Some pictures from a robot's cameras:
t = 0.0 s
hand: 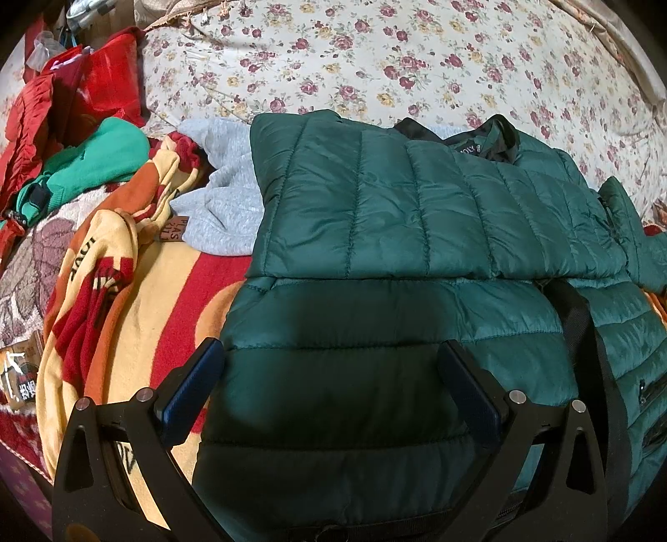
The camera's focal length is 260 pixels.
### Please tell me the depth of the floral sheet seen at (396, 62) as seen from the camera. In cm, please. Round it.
29 cm

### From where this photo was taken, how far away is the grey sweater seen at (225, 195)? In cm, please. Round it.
26 cm

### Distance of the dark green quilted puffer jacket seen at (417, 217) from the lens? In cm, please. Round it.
16 cm

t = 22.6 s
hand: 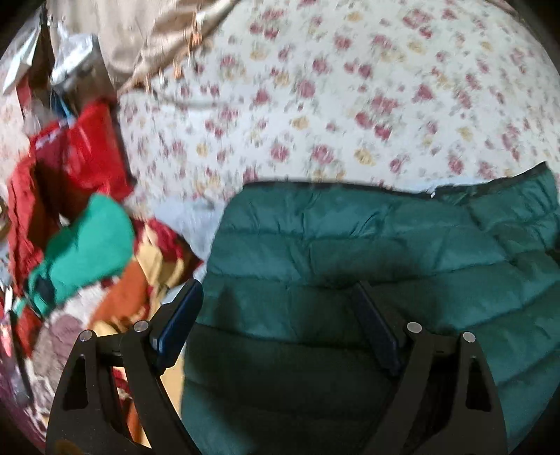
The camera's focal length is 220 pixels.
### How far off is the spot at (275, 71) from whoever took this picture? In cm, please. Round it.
28 cm

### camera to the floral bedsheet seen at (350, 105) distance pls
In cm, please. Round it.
26 cm

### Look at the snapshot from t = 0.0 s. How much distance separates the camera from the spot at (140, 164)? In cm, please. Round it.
26 cm

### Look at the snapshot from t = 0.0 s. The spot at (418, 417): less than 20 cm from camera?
yes

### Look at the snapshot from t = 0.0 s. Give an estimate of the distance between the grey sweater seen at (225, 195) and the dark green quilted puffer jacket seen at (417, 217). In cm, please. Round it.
21 cm

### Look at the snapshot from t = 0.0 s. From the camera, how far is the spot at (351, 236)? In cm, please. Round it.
15 cm

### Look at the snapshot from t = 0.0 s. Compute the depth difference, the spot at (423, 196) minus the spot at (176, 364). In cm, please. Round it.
3 cm

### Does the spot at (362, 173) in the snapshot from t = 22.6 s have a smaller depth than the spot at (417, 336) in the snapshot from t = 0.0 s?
no

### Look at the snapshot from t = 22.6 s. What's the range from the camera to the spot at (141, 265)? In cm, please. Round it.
25 cm

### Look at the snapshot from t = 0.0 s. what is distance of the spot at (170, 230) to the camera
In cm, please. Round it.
25 cm

